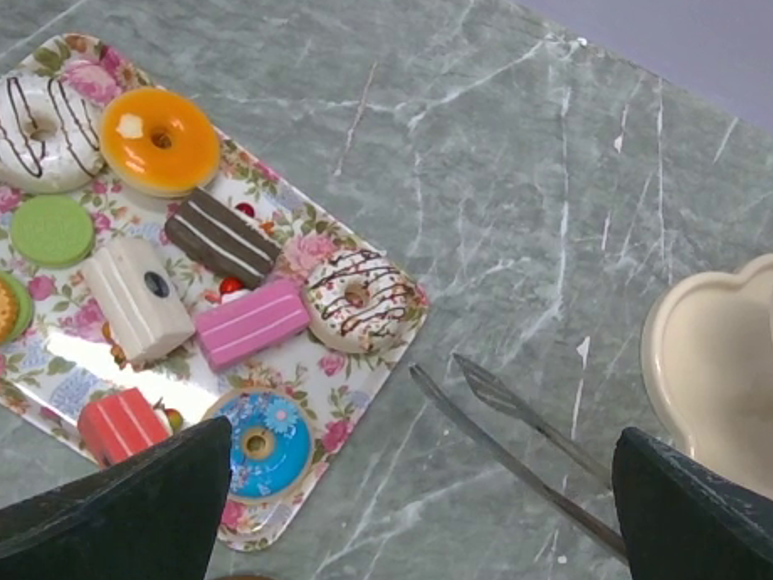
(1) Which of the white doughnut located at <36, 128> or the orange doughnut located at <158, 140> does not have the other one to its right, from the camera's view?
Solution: The orange doughnut.
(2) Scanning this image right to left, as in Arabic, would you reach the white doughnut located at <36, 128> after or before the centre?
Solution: After.
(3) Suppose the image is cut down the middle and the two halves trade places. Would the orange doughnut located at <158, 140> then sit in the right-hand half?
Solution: Yes.
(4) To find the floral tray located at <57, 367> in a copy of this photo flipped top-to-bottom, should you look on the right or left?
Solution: Left.
